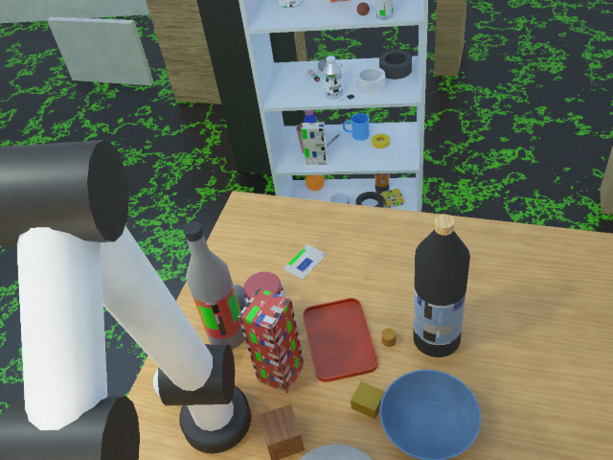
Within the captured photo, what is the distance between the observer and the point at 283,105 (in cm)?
219.8

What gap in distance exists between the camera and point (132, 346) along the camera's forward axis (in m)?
2.297

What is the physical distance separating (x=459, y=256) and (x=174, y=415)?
1.894 ft

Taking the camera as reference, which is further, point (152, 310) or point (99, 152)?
point (152, 310)

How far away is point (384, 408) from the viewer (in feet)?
3.489

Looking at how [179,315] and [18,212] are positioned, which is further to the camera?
[179,315]

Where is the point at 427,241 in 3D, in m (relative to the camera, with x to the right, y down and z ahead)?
(0.192, 0.018, 1.010)

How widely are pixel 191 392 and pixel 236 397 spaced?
0.521 ft

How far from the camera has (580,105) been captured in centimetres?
299.6

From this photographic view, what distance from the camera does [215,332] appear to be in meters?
1.186

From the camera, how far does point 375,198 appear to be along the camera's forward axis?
8.756ft

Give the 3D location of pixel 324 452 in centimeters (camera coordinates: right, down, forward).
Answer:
(2.9, 36.8, 105.0)

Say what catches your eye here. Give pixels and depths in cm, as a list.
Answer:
- cylinder (388,337): 118.1 cm
- bowl (430,415): 108.7 cm

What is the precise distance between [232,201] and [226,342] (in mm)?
425

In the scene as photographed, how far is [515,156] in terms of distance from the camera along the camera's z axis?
110.02 inches

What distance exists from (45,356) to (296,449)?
606 millimetres

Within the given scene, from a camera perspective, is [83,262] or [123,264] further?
[123,264]

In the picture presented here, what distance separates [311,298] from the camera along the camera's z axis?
129.6cm
